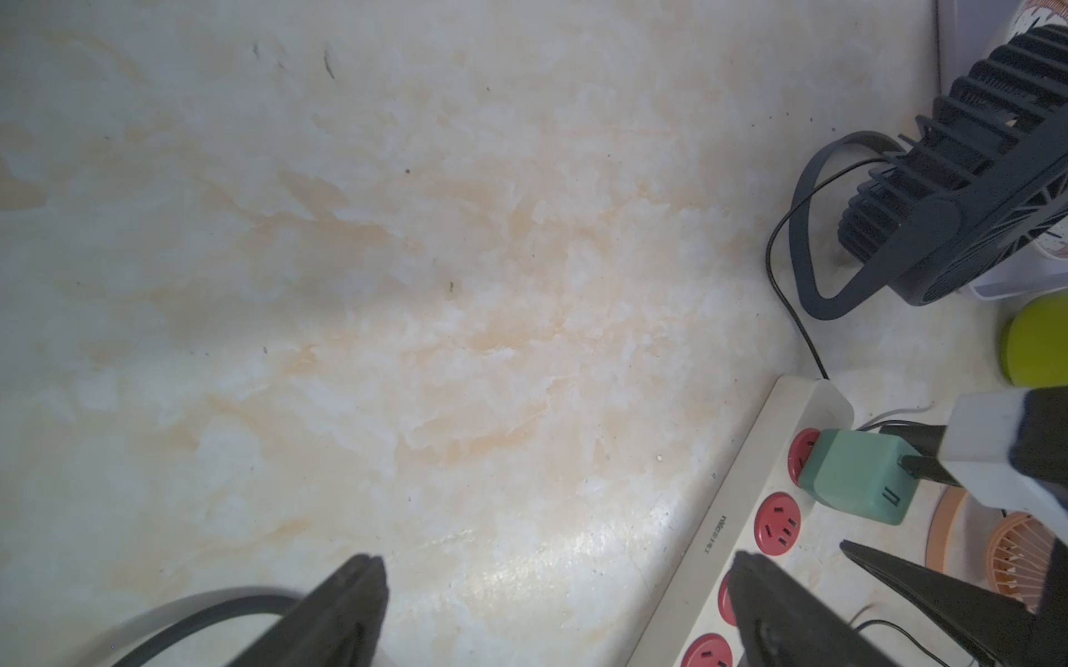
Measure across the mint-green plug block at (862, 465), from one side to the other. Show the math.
True span ~ 4.4 cm
Opposite edges: (849, 513), (871, 433)
Span in pixels = sqrt((871 - 849)**2 + (513 - 433)**2) = 83 px
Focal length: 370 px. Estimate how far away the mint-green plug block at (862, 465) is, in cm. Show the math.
Distance from the camera = focal length * true span / span in pixels = 370 * 4.4 / 83 = 19.6 cm
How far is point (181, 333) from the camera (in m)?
0.156
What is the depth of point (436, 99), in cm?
18.5
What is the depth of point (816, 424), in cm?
24.0
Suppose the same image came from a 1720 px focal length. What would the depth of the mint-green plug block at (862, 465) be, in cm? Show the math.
Distance from the camera = focal length * true span / span in pixels = 1720 * 4.4 / 83 = 91.2 cm
